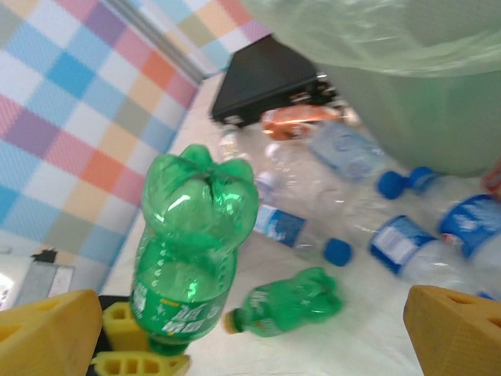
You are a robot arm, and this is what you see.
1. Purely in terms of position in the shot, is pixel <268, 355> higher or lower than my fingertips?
In the shot, pixel <268, 355> appears lower than the fingertips.
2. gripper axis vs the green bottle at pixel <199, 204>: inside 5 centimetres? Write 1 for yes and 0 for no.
1
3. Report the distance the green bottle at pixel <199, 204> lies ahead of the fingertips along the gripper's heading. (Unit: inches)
Along where the gripper points, the separation between its tips and the green bottle at pixel <199, 204> is 2.2 inches.
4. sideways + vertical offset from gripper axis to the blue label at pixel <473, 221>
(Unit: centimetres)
The sideways and vertical offset from the gripper's axis to the blue label at pixel <473, 221> is 19.5 centimetres to the right and 7.0 centimetres down.
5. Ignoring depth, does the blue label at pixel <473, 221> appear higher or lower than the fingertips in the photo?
In the photo, the blue label at pixel <473, 221> appears higher than the fingertips.
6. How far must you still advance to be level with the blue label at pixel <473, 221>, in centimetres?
The axial distance from the jaws to the blue label at pixel <473, 221> is 15.9 centimetres.
